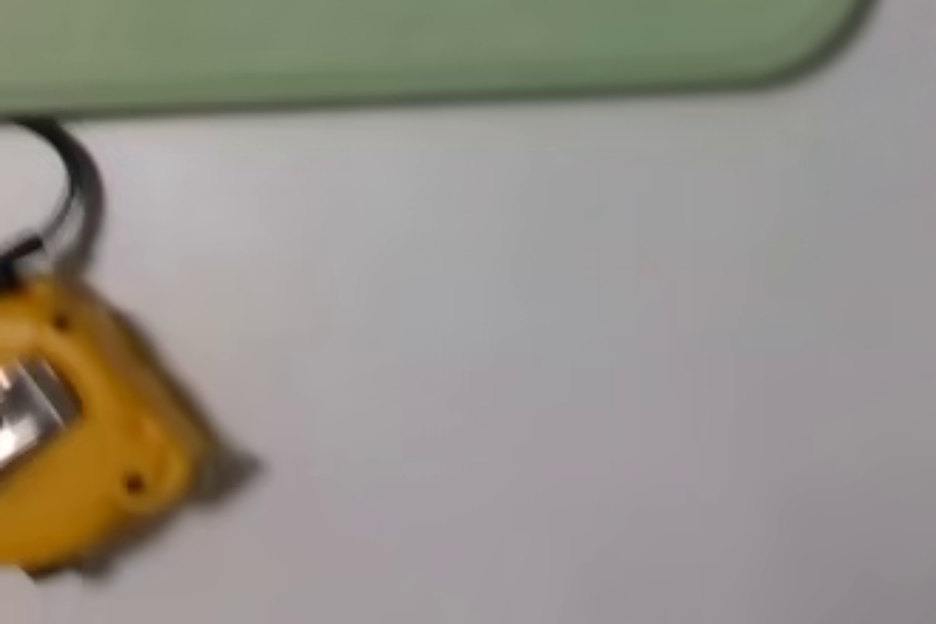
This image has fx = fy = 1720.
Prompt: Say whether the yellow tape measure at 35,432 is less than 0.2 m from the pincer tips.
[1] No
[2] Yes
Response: [1] No

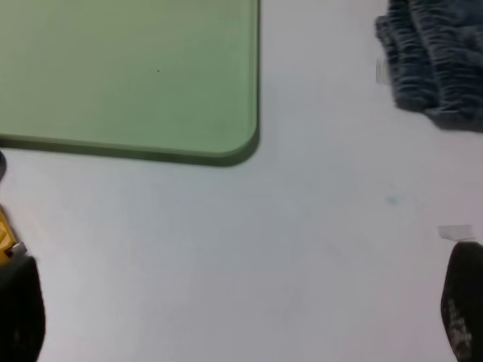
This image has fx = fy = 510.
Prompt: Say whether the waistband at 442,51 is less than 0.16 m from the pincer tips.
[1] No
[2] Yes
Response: [1] No

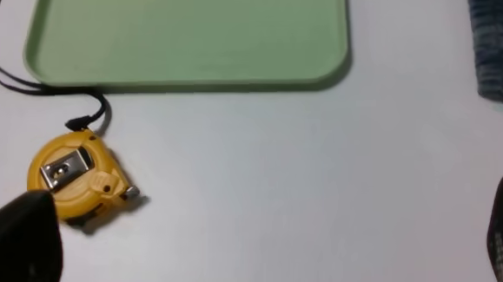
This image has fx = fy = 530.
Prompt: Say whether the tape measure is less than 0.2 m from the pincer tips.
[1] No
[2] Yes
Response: [1] No

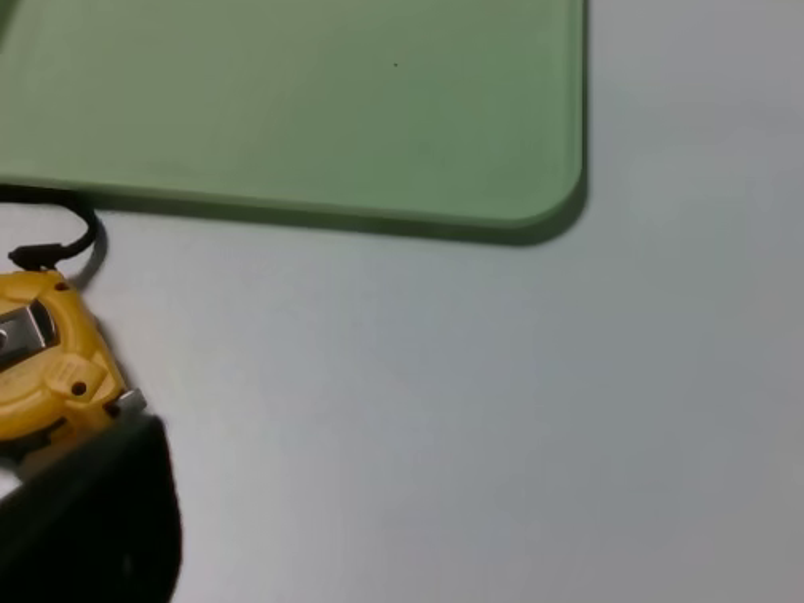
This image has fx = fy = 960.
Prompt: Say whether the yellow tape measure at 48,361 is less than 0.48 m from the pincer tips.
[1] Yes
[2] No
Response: [1] Yes

